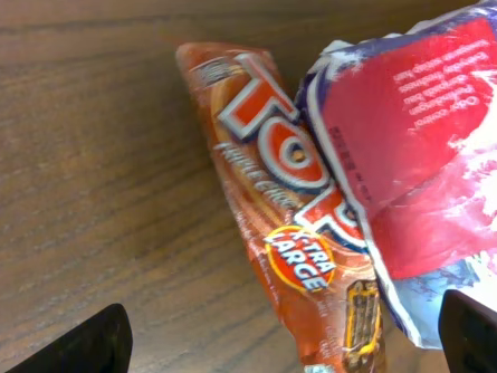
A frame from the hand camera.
Find the depth of the red snack bar.
5 inches
